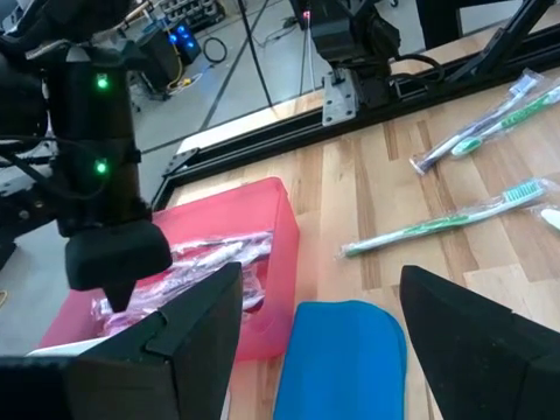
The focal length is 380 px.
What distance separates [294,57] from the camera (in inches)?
134.78

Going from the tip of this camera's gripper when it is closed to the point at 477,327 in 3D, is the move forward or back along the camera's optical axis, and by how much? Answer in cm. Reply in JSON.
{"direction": "back", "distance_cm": 4.0}

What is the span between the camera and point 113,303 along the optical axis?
0.330 m

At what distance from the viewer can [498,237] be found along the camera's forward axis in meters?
0.323

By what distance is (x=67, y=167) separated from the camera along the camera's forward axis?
258mm

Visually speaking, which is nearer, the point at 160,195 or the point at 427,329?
the point at 427,329

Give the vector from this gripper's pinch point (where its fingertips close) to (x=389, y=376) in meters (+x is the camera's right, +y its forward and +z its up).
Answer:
(0.068, 0.167, -0.103)

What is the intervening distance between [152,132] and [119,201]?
3.556 m

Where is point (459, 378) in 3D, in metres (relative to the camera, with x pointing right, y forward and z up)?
(0.037, 0.076, -0.034)

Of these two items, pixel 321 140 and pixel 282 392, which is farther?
pixel 321 140

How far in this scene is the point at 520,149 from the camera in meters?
0.385

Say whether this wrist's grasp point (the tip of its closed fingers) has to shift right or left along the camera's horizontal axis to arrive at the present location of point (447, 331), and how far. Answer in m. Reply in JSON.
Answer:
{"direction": "right", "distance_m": 0.023}

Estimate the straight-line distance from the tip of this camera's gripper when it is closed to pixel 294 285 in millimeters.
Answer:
273

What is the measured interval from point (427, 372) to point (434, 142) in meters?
0.410

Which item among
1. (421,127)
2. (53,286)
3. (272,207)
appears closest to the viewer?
(272,207)

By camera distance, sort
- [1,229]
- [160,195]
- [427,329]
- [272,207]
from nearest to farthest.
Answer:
1. [427,329]
2. [1,229]
3. [272,207]
4. [160,195]

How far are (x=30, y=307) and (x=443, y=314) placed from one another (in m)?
2.739

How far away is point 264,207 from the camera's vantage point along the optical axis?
440mm

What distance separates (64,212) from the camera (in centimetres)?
26.2

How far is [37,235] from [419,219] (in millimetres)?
3341

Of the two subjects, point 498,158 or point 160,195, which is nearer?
point 498,158

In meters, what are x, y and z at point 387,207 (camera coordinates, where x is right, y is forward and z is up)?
(0.117, 0.407, 0.003)

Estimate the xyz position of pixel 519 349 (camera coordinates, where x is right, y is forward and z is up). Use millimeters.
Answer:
(39, 60, -23)

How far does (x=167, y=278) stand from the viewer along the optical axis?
1.473 ft

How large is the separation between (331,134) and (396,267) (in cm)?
26.8

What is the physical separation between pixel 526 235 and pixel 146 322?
1.101 feet

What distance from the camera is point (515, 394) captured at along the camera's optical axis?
0.060 meters
